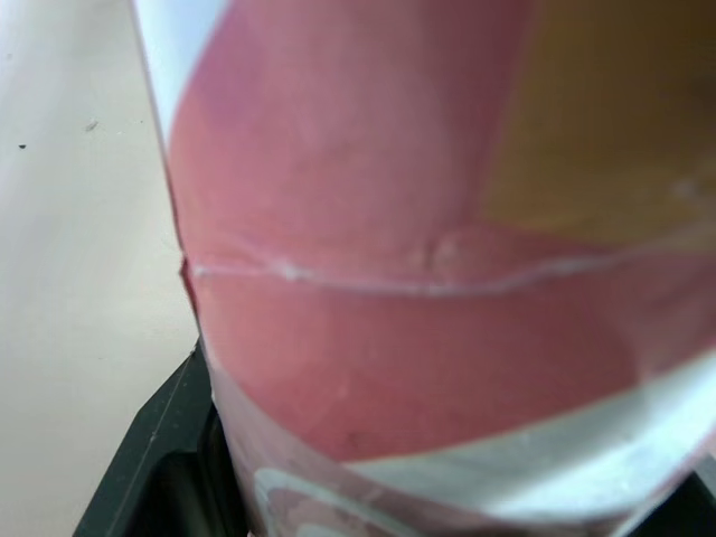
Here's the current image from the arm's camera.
### How much distance separates the camera from the point at <589, 204>?
a: 6.8 centimeters
b: 1.7 centimeters
c: 3.4 centimeters
a

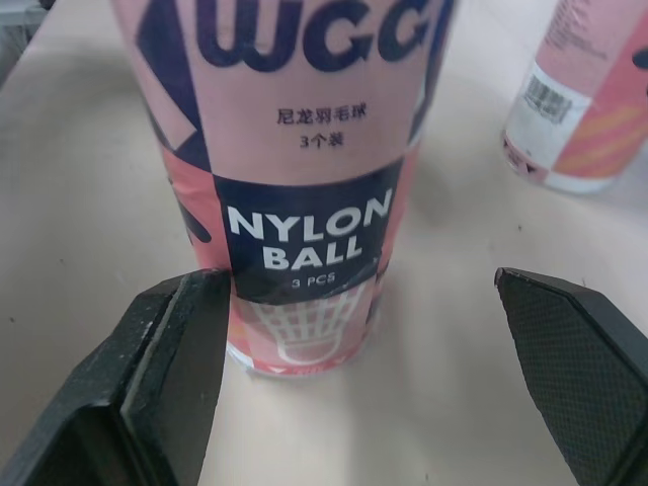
### How much distance separates the camera from the point at <306, 153>?
a: 6.6 centimeters
b: 32.8 centimeters
c: 19.2 centimeters
d: 11.3 centimeters
a

